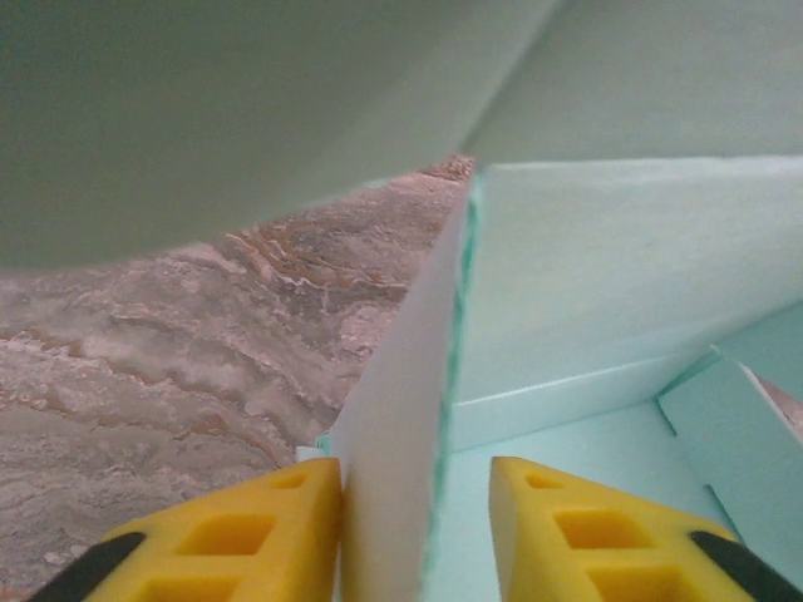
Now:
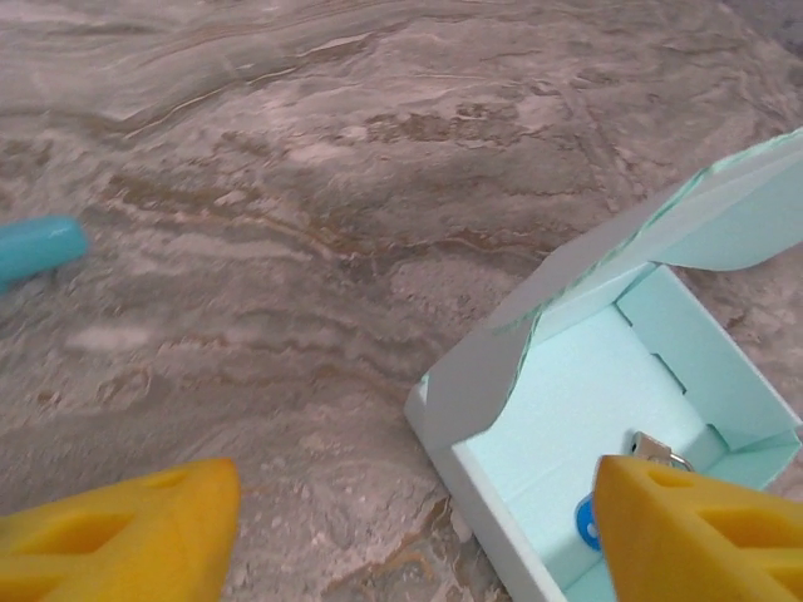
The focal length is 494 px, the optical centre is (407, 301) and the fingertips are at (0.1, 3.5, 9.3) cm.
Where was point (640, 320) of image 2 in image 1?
[688, 429]
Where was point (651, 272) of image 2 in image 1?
[713, 363]
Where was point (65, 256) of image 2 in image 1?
out of view
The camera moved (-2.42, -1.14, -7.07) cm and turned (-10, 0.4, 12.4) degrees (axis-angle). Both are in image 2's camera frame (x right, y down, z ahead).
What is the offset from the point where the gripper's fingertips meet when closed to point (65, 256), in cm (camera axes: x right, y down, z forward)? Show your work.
In image 1: out of view, so can't triangulate
Estimated depth ≈ 22.2 cm
Right of the camera ≈ -15.6 cm
Down from the camera ≈ -2.1 cm
Offset = (right, down, depth) - fingertips = (-15.6, -2.1, 22.2) - (0.1, 3.5, 9.3) = (-15.7, -5.6, 12.9) cm
Between the fingers? no
